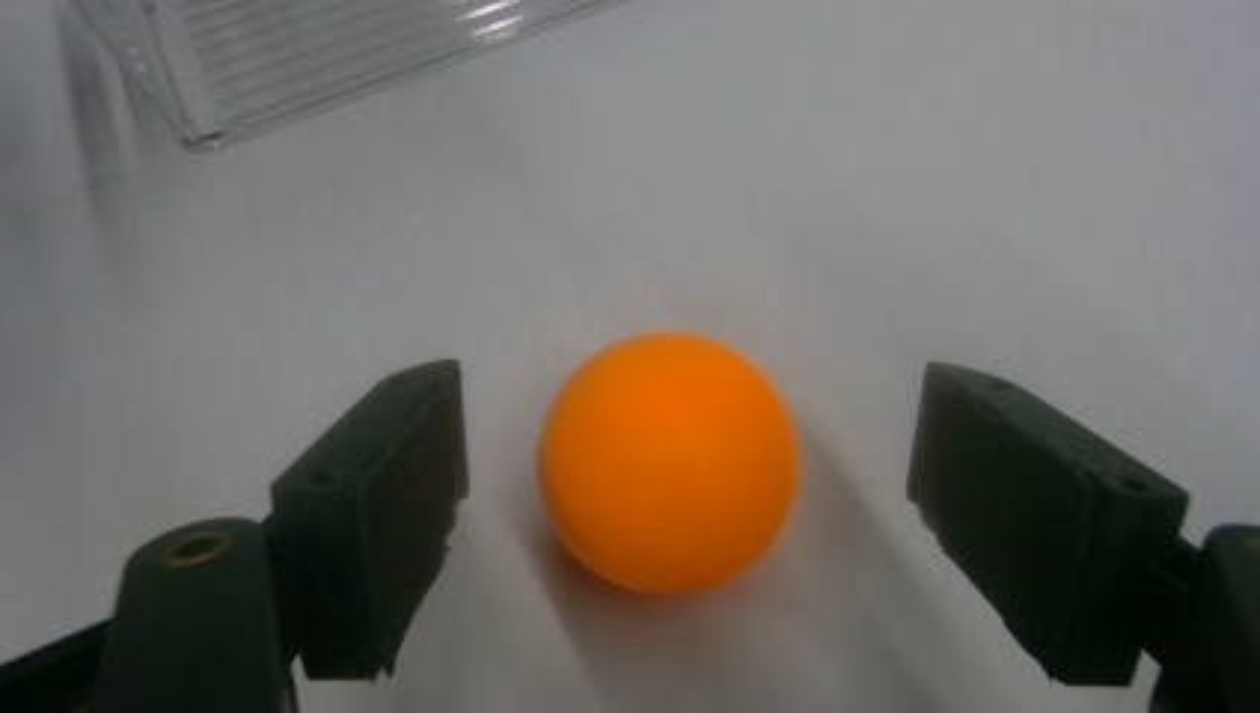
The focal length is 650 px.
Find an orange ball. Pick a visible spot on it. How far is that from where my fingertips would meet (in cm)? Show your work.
Where the fingertips would meet: pixel (679, 393), depth ≈ 11.2 cm
Orange ball: pixel (667, 458), depth ≈ 8.7 cm
Ahead = object depth - fingertip depth = 8.7 - 11.2 = -2.5 cm
Right of the fingertips ≈ -0.4 cm
Down from the fingertips ≈ 0.7 cm
Straight-line distance = sqrt(ahead^2 + right^2 + down^2) = sqrt((-2.5)^2 + (-0.4)^2 + 0.7^2) = 2.6 cm
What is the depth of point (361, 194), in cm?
16.8
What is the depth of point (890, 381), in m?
0.13
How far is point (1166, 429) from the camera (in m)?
0.13
